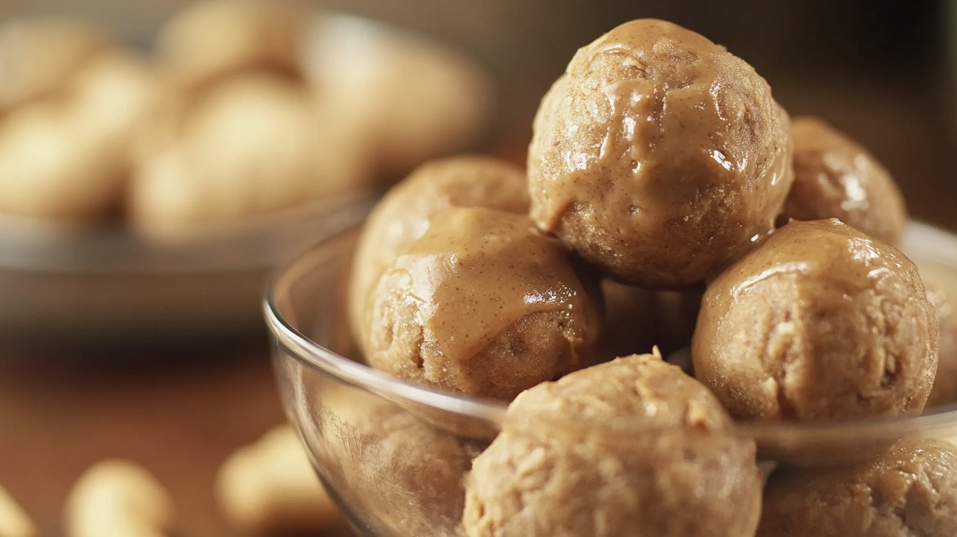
In camera coordinates, the light brown sphere located at column 658, row 155 has a depth of 0.190 m.
The depth at point column 721, row 453 is 0.166 m.
Along the camera's viewing axis, point column 573, row 204 is 0.199 m out.
Point column 606, row 337 appears at a camera distance of 0.205 m.
Measured in 3D, the distance from point column 606, row 337 to the light brown sphere located at column 658, row 155 is 0.029 m.
The straight-line distance between point column 573, row 204 and point column 721, row 453 is 0.047 m.
In this image, the depth of point column 777, row 386 is roughly 0.181 m.
